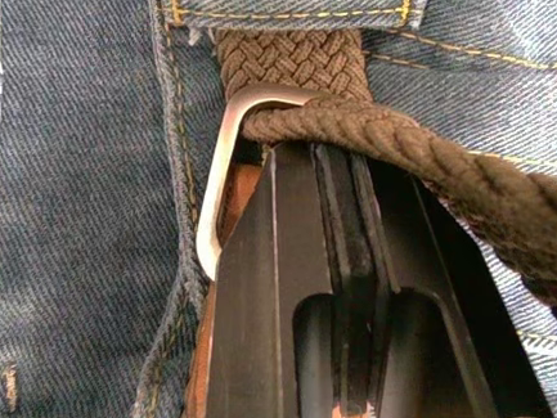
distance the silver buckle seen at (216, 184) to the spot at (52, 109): 0.037 m
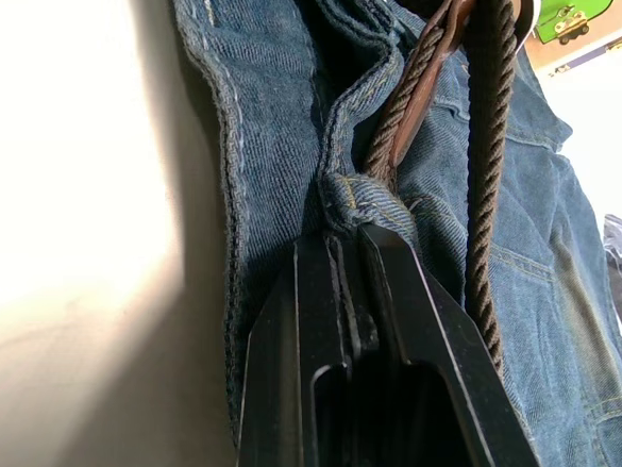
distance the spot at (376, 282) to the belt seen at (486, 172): 0.057 m
